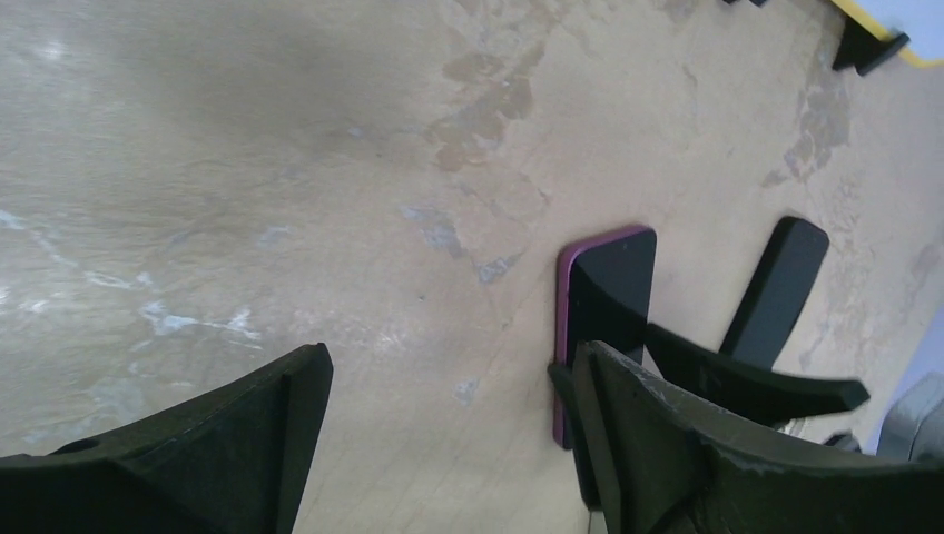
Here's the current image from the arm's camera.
The TCP must translate sideways to align with the purple phone located at column 608, row 261, by 8.2 cm right.
